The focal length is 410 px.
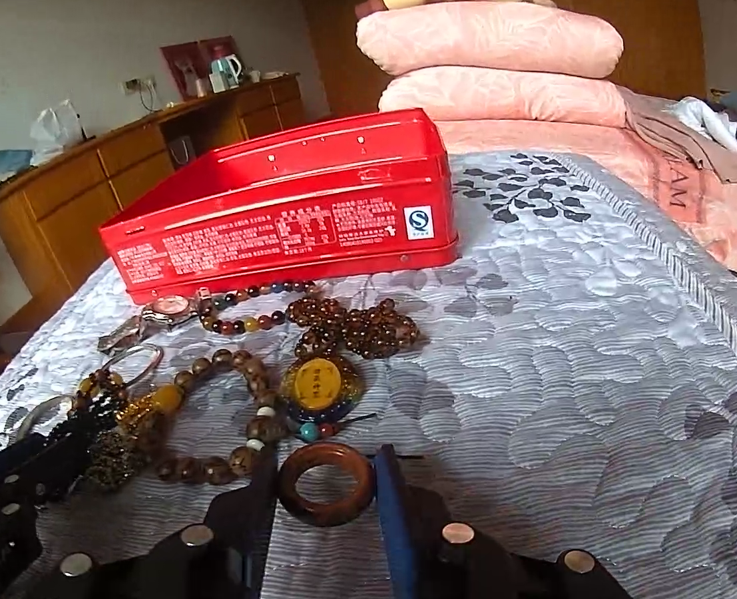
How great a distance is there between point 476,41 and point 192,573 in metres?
1.030

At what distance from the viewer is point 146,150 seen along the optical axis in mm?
1590

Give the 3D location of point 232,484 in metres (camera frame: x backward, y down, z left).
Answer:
(-0.136, 0.069, 0.051)

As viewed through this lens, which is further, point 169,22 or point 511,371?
point 169,22

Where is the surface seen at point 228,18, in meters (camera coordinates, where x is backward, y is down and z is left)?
(-2.560, -2.287, 1.018)

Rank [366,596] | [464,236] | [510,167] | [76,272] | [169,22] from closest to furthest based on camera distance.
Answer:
[366,596] → [464,236] → [510,167] → [76,272] → [169,22]

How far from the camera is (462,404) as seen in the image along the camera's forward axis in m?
0.156

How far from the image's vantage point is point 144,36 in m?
1.903

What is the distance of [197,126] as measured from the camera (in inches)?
82.45

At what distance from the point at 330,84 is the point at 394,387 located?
4.357 metres

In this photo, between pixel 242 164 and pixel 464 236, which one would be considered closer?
pixel 464 236

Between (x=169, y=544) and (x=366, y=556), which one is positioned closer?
(x=169, y=544)

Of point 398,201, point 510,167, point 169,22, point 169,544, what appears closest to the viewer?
point 169,544

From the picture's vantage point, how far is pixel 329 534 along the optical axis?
116 millimetres

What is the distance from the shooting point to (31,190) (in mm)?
1096

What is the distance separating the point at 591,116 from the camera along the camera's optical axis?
80.6cm

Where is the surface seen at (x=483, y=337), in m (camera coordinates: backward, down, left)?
(-0.187, 0.017, -0.054)

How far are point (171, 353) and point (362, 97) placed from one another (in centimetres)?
416.9

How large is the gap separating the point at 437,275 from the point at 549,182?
0.659 ft

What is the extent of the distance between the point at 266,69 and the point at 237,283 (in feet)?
11.534

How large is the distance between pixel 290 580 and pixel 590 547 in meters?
0.094

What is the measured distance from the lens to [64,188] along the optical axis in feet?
4.042

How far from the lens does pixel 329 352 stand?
0.188 m
